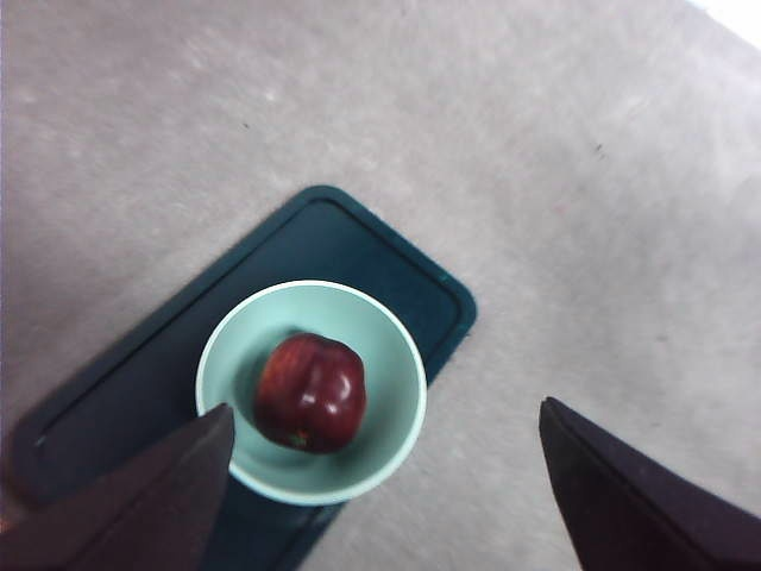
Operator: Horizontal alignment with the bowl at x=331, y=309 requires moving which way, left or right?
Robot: left
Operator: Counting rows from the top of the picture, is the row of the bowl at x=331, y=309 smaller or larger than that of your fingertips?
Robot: smaller
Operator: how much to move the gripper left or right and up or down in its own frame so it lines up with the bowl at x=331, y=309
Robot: 3.7 cm to the left, 5.8 cm down
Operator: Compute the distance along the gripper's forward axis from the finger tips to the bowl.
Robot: 19.9 cm
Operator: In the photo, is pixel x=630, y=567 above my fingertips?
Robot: no
